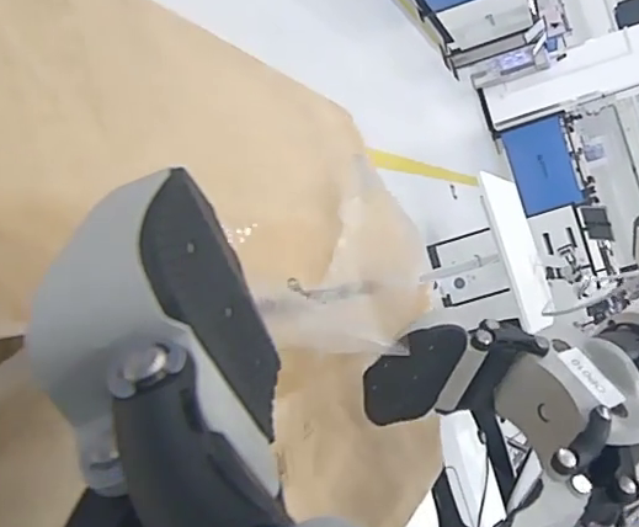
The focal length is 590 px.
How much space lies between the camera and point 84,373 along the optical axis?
0.091 metres

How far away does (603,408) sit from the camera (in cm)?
24.0

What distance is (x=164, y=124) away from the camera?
205 millimetres

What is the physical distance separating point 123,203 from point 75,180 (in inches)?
2.61

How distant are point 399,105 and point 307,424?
3.580 meters

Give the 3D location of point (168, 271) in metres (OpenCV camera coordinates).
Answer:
(-0.021, 0.001, 0.096)

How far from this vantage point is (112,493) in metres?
0.093

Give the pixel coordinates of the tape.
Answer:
(336,286)

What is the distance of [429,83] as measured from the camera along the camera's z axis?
4457 millimetres

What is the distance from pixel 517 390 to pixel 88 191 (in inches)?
7.65

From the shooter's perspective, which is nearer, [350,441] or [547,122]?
[350,441]

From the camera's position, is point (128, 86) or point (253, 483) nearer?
point (253, 483)

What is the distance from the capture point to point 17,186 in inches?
5.72

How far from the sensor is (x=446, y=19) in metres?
4.711

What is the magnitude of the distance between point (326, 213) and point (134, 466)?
0.227m

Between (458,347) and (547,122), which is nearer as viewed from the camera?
(458,347)

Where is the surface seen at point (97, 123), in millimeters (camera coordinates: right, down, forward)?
(-59, -38, 177)

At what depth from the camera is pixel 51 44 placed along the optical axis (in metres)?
0.172
